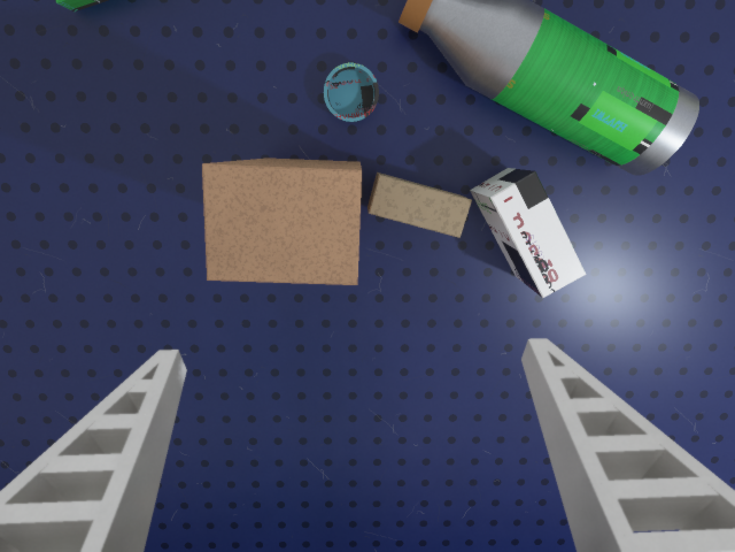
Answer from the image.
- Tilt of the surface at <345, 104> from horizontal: 0 deg
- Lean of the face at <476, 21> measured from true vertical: 67 deg
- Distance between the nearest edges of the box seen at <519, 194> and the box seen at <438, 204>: 0.3 in
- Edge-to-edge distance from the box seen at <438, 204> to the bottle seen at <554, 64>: 2.4 in
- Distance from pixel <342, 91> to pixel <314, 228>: 6.4 in
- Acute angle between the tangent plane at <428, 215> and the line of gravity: 90 deg
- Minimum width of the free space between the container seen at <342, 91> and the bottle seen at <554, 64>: 1.3 in
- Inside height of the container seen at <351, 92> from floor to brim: 0.5 in
